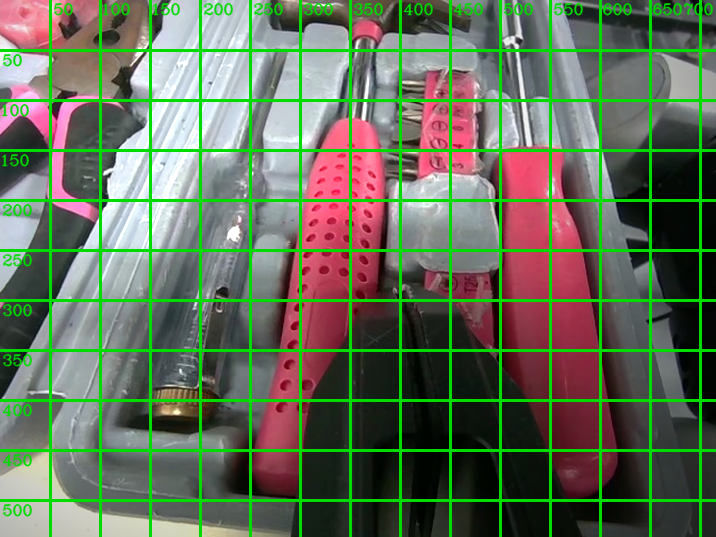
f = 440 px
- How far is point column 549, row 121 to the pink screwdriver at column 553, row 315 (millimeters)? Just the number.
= 66
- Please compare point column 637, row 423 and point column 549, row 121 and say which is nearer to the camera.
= point column 637, row 423
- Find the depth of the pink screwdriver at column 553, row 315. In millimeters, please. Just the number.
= 91
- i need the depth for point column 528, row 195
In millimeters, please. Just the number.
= 107
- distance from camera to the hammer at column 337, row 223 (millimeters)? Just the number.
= 103
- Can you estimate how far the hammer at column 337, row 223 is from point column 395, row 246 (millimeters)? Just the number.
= 15
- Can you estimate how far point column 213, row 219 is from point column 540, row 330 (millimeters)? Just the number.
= 81
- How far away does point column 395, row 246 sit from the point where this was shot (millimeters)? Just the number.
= 106
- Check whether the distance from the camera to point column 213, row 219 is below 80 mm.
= no
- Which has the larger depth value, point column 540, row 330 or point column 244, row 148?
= point column 244, row 148
